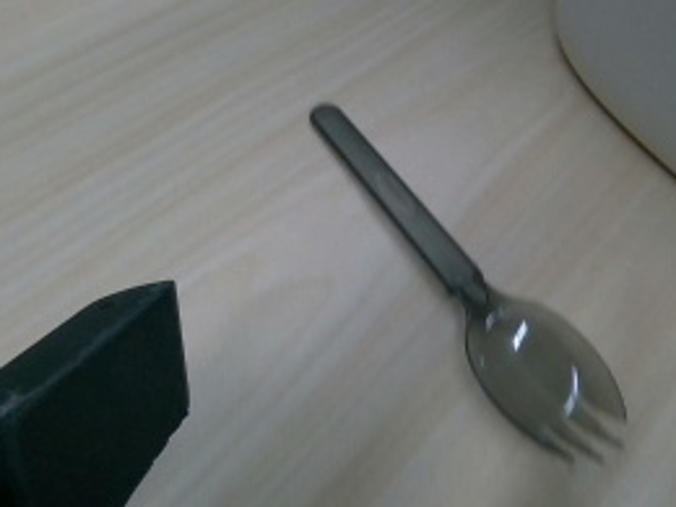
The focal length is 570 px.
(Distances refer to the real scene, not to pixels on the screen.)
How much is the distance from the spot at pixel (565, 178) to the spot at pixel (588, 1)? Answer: Approximately 6.2 cm
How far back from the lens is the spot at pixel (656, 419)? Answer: Approximately 13.3 cm
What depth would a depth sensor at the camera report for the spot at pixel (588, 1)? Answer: Approximately 18.3 cm
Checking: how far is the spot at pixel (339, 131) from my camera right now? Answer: Approximately 18.9 cm
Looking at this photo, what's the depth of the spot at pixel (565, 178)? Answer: Approximately 17.9 cm
